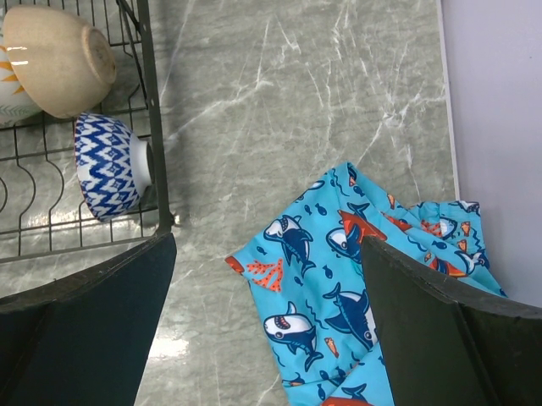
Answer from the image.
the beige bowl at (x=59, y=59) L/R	left
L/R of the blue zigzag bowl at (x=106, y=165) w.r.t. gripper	left
